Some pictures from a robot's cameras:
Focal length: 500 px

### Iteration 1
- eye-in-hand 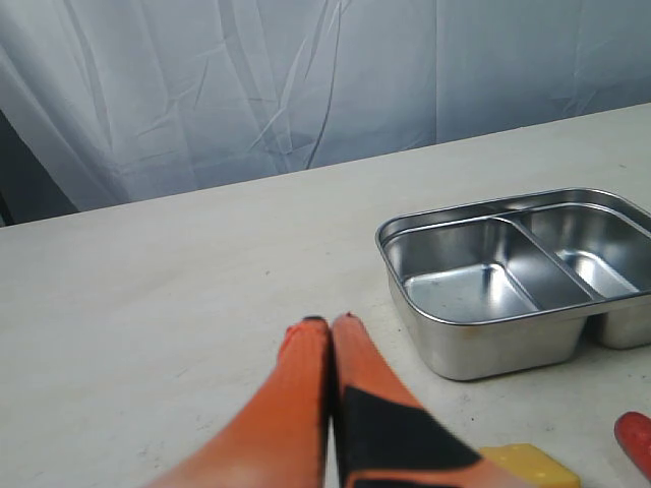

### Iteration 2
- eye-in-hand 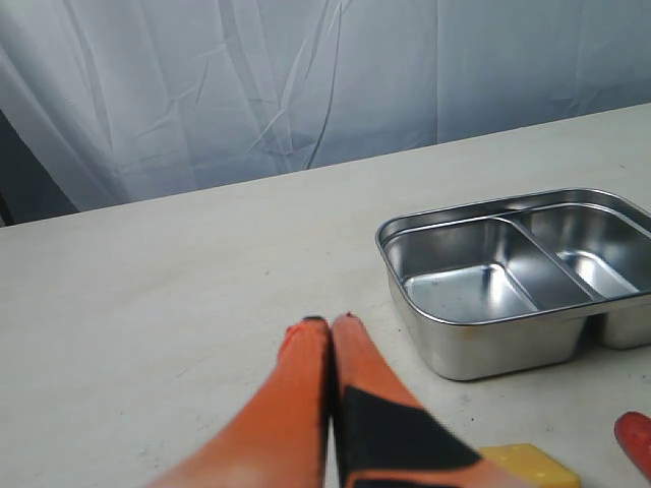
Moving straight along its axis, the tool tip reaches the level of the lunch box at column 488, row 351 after 17.4 cm.
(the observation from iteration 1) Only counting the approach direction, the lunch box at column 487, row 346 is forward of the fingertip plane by 17.3 cm.
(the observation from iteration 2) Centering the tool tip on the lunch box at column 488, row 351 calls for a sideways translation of 10.5 cm right.
